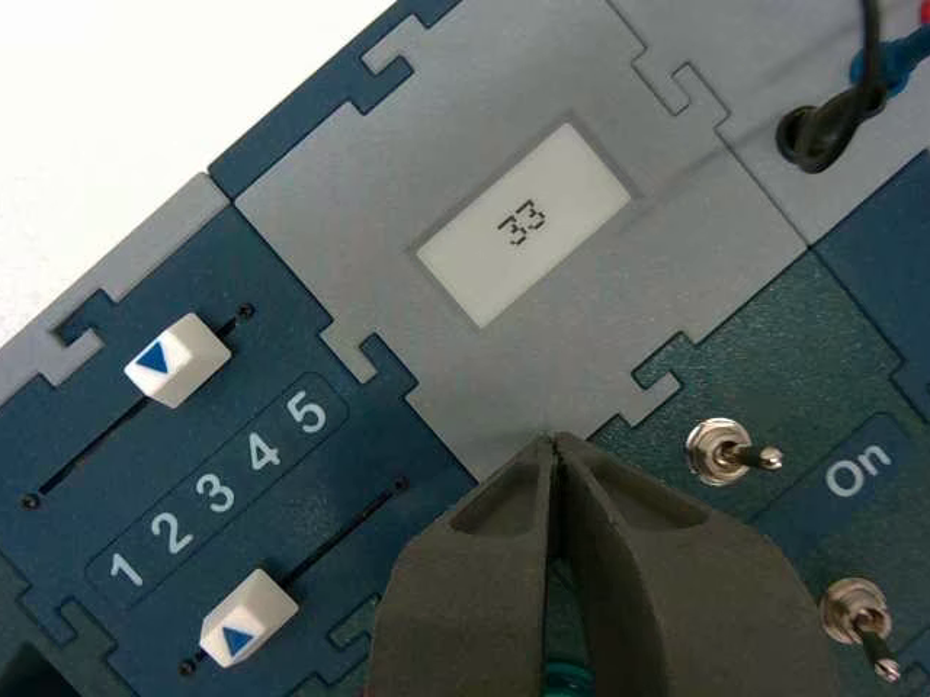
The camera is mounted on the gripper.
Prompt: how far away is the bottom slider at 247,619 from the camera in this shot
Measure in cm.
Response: around 14.3 cm

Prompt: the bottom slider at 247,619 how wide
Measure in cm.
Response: around 1.4 cm

